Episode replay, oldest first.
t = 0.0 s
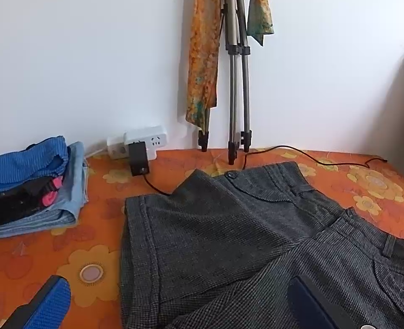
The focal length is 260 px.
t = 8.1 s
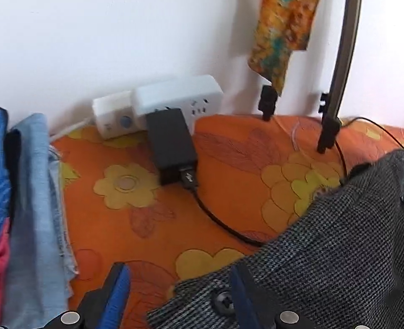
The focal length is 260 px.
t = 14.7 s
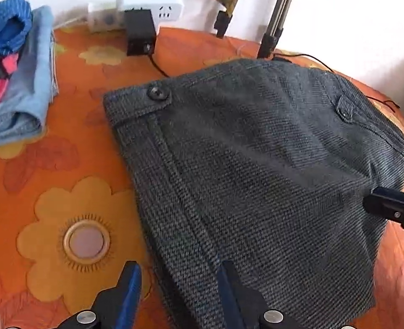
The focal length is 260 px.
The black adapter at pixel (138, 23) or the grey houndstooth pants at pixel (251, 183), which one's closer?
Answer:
The grey houndstooth pants
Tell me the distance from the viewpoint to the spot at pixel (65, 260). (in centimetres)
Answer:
14.2 cm
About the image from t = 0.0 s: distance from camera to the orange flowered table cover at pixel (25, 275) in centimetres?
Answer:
26.5 cm
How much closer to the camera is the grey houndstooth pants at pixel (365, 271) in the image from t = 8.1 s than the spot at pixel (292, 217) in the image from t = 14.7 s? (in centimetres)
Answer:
4.2 cm
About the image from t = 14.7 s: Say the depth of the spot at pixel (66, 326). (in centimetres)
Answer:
5.9 cm
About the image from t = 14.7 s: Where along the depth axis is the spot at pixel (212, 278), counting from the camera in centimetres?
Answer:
13.6 cm
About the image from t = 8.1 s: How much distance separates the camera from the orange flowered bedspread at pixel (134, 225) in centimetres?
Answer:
20.8 cm
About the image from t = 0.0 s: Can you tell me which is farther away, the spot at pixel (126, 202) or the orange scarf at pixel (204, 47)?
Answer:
The orange scarf at pixel (204, 47)
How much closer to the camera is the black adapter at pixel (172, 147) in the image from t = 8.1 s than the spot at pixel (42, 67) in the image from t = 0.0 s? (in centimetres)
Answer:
26.0 cm
